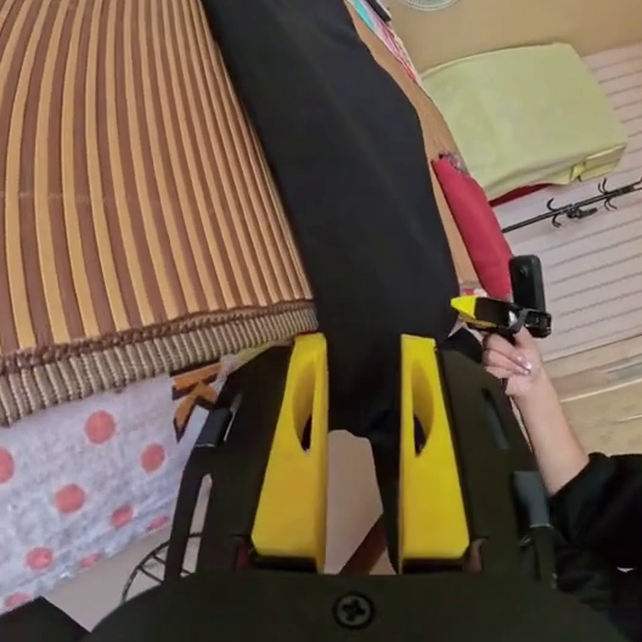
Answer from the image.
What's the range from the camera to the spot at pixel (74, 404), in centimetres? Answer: 7.8 cm
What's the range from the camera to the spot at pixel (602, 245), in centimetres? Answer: 191.3 cm
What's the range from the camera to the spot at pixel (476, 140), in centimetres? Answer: 186.6 cm
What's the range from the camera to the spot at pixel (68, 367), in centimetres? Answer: 7.6 cm
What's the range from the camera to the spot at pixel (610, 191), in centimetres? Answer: 168.3 cm
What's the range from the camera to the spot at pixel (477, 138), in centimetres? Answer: 186.1 cm
